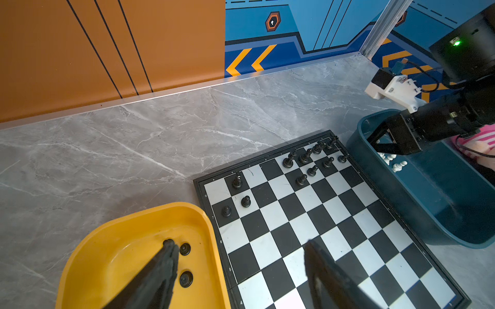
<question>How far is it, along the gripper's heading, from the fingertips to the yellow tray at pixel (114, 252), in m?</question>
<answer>Around 0.100 m forward.</answer>
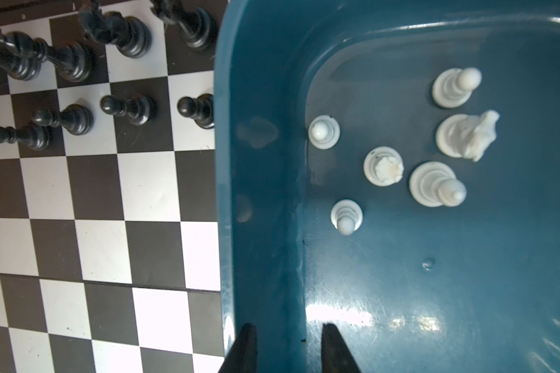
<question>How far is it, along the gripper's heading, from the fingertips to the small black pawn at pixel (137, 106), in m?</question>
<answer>Around 0.074 m forward.</answer>
